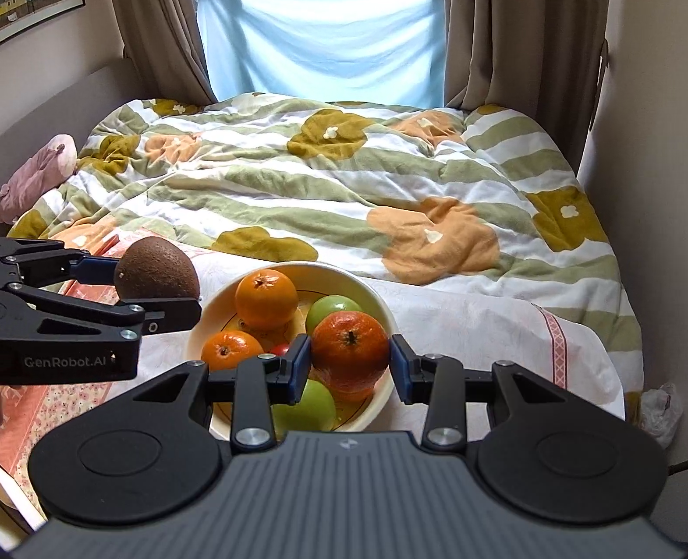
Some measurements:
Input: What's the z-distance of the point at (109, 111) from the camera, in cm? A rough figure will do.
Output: About 107 centimeters from the camera.
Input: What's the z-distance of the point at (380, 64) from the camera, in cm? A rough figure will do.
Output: About 119 centimeters from the camera.
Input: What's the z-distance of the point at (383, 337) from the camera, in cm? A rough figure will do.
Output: About 13 centimeters from the camera.
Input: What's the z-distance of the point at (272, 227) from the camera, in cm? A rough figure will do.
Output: About 72 centimeters from the camera.
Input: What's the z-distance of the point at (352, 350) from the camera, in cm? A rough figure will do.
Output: About 12 centimeters from the camera.
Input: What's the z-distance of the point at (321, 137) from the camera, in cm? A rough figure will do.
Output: About 90 centimeters from the camera.
